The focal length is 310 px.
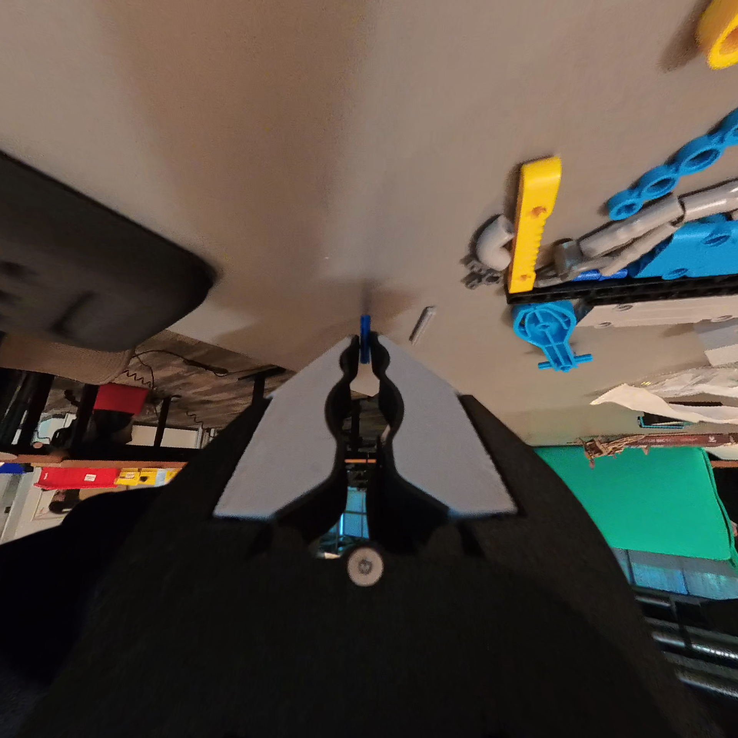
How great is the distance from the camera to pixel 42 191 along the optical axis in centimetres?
8.4

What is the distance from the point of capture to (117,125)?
0.239 feet

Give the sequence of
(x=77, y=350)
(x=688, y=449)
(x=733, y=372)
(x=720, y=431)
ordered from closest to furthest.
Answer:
(x=733, y=372)
(x=77, y=350)
(x=720, y=431)
(x=688, y=449)

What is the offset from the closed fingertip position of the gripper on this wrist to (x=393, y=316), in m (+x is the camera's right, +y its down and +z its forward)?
(0.014, -0.012, 0.009)

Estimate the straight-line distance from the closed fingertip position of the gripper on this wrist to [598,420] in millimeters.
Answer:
485

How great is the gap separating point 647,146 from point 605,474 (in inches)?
41.05

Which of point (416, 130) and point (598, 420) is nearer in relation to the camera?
point (416, 130)

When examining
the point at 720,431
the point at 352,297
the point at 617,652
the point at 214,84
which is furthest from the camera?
the point at 720,431

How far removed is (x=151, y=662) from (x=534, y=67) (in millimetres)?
119

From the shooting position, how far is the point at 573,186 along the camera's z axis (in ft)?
0.284

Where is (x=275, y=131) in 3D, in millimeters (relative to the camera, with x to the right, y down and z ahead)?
(-22, -57, 74)

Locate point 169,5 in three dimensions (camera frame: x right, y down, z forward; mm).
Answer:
(-35, -63, 54)

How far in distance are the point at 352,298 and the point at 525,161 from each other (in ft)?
0.273

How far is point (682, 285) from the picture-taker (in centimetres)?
11.8

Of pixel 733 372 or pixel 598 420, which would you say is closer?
pixel 733 372

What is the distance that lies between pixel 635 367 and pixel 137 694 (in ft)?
0.981

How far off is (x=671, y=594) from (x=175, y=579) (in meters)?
7.205

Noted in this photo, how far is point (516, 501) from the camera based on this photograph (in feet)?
0.216

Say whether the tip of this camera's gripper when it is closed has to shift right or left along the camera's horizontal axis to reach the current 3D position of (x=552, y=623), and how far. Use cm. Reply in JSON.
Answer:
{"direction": "right", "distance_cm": 2.8}

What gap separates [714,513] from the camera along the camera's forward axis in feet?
2.406

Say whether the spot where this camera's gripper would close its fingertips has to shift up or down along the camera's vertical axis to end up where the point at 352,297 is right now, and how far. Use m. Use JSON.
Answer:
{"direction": "up", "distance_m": 0.018}

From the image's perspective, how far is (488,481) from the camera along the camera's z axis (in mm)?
70

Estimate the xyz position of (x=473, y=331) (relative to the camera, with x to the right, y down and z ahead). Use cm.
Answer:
(6.0, -2.1, 17.6)

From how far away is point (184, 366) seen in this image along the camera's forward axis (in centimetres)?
237.8

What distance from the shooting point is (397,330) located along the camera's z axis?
0.176 m

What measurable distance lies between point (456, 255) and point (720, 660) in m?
6.476

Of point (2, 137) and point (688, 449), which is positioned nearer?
point (2, 137)
